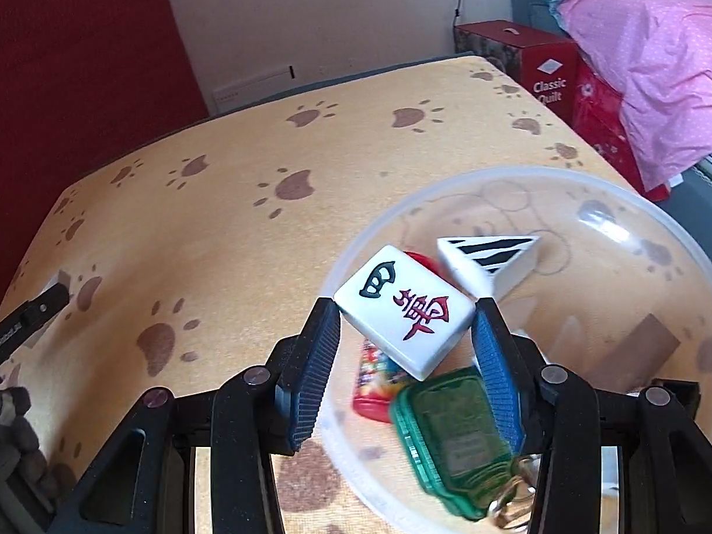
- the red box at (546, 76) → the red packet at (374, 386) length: 51.5in
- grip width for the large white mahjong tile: 1.6in
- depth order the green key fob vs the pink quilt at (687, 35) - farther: the pink quilt
